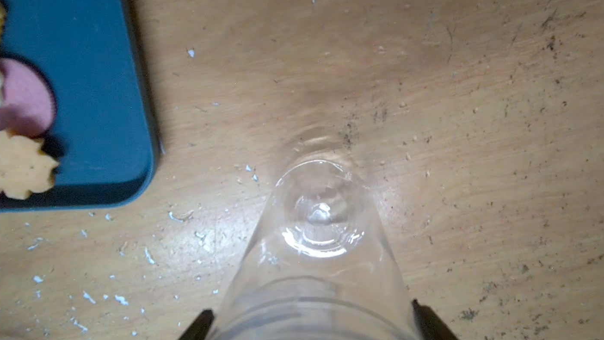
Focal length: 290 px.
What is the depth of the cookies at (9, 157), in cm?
17.7
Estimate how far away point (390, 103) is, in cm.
17.7
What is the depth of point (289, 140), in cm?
18.3
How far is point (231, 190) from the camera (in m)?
0.193
